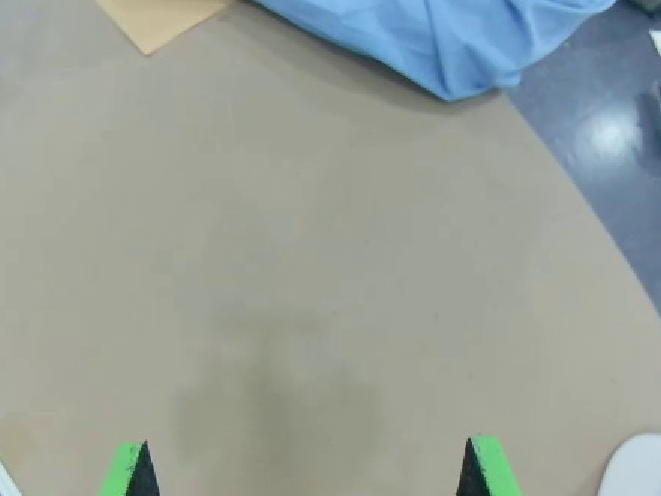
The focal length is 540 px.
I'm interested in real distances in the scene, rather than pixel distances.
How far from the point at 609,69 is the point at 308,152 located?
161.7 centimetres

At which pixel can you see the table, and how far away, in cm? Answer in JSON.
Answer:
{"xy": [288, 300], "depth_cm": 45.7}

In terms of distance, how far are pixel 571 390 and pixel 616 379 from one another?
2.20 inches

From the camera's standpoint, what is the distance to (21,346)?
16.50 inches

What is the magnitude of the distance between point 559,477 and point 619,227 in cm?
129.1

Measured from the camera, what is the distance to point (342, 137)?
497 millimetres

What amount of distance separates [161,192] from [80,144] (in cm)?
9.6

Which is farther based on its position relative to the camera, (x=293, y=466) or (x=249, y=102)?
(x=249, y=102)

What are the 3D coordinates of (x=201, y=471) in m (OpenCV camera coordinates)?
(-0.107, 0.183, 0.415)

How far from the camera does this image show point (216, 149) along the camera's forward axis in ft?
1.575

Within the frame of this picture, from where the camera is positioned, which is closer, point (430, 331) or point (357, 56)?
point (430, 331)

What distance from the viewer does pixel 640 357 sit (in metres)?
0.486

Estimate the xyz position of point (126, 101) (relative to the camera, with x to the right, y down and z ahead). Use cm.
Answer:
(-19.1, -14.2, 48.1)

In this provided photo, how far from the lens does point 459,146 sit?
1.674ft

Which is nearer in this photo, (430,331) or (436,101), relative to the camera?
(430,331)

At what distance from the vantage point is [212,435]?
424 millimetres

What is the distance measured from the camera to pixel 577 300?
1.609ft

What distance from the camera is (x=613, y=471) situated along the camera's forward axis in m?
0.439
